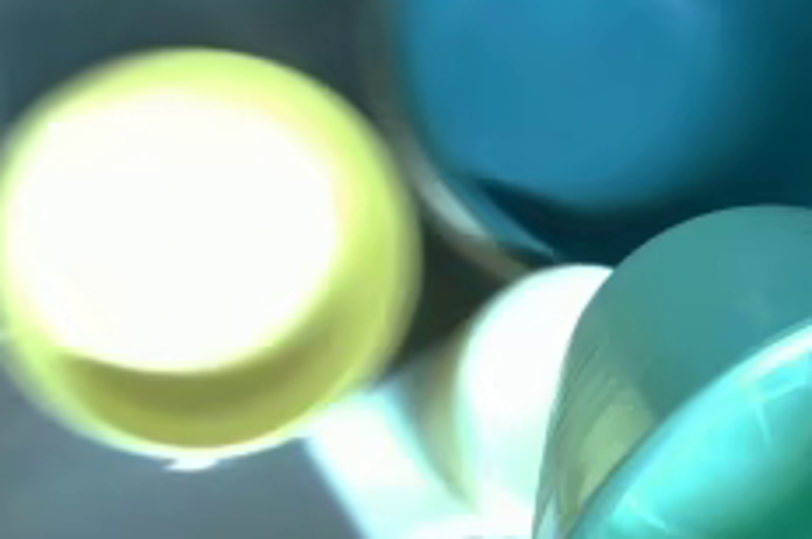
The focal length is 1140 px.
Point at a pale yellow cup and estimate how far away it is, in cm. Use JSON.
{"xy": [190, 225], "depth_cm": 37.1}
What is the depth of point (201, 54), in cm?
34.3
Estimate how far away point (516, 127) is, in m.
0.410
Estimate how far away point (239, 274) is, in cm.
37.7
